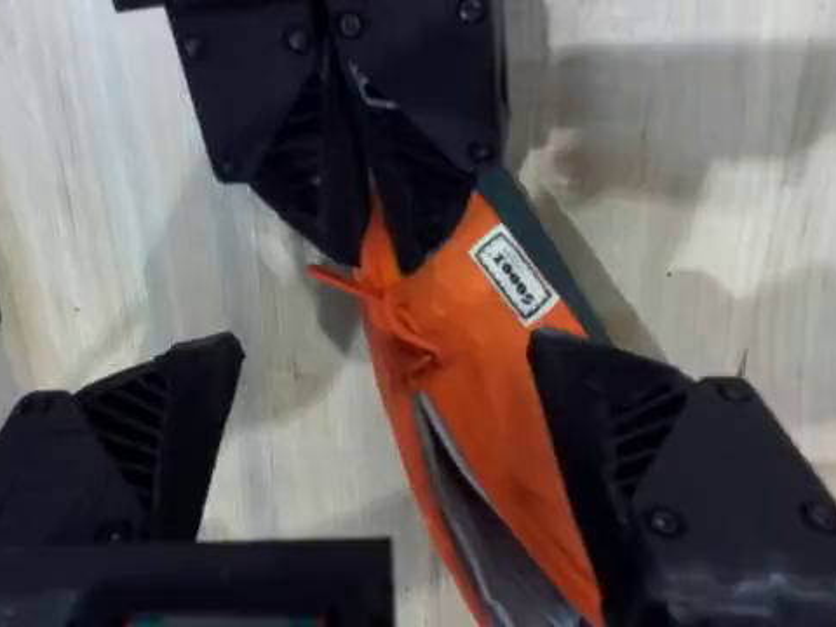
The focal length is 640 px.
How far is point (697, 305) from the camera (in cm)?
26.9
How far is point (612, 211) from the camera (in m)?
0.266
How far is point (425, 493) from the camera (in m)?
0.234
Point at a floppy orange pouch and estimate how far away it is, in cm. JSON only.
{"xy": [455, 314], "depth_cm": 22.8}
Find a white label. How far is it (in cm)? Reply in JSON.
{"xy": [498, 255], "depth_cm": 23.9}
